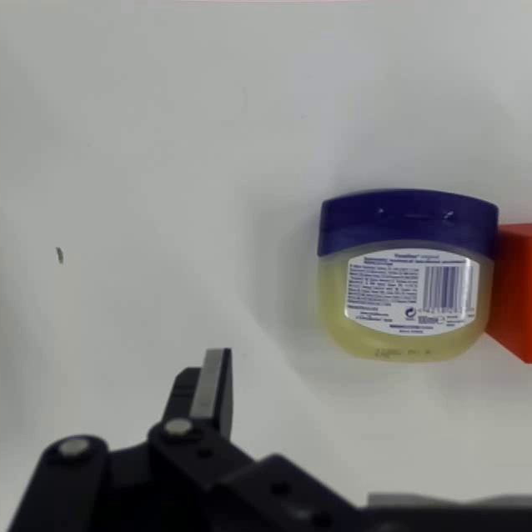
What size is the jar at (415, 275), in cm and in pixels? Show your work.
Actual size ≈ 6.7 cm
Opposite edges: (319, 269), (491, 281)
Apparent size = √((491 − 319)² + (281 − 269)²) = 172 px
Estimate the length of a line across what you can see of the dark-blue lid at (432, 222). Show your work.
Actual size ≈ 6.9 cm
Opposite edges: (320, 222), (497, 223)
Apparent size = √((497 − 320)² + (223 − 222)²) = 177 px
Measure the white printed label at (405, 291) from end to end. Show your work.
Actual size ≈ 5.1 cm
Opposite edges: (347, 287), (477, 296)
Apparent size = √((477 − 347)² + (296 − 287)²) = 130 px
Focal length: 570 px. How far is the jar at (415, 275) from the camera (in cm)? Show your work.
Depth = focal length × actual size ÷ apparent size = 570 × 6.7 ÷ 172 = 22.2 cm
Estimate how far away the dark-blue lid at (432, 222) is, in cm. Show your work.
Depth = focal length × actual size ÷ apparent size = 570 × 6.9 ÷ 177 = 22.2 cm
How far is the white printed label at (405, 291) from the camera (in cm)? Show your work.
Depth = focal length × actual size ÷ apparent size = 570 × 5.1 ÷ 130 = 22.4 cm
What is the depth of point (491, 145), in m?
0.250
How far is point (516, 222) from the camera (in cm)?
25.7
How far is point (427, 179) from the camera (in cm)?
25.4
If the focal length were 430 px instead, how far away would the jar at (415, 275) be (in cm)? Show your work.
Depth = focal length × actual size ÷ apparent size = 430 × 6.7 ÷ 172 = 16.8 cm
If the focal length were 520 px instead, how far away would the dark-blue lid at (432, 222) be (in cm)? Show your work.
Depth = focal length × actual size ÷ apparent size = 520 × 6.9 ÷ 177 = 20.3 cm
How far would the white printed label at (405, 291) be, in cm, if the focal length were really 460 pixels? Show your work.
Depth = focal length × actual size ÷ apparent size = 460 × 5.1 ÷ 130 = 18.0 cm
